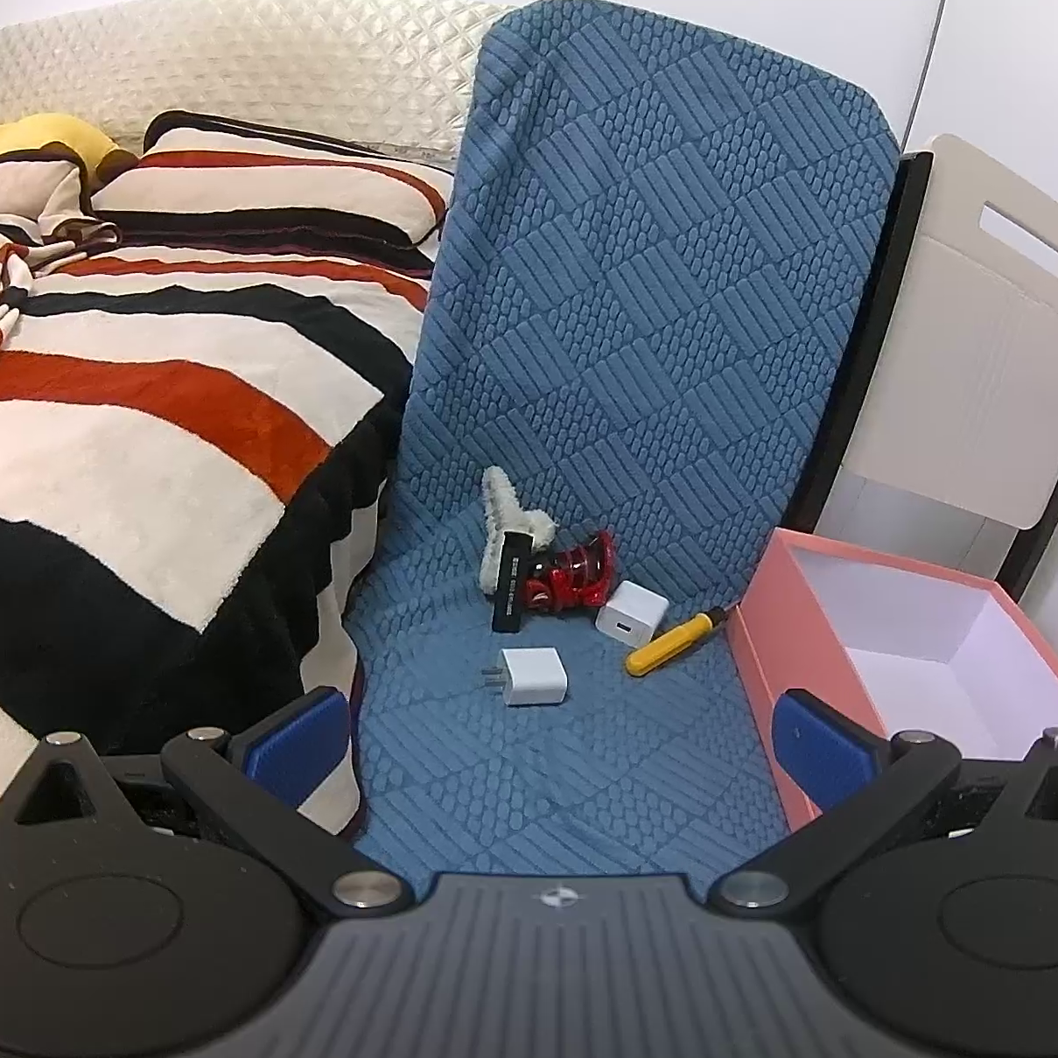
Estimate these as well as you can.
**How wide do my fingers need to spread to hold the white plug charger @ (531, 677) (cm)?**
4.3

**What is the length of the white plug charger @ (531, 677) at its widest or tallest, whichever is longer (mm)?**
62

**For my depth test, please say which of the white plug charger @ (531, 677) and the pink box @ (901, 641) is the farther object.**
pink box

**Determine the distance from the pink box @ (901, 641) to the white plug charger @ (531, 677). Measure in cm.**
43.1

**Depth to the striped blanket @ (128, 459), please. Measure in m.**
0.311

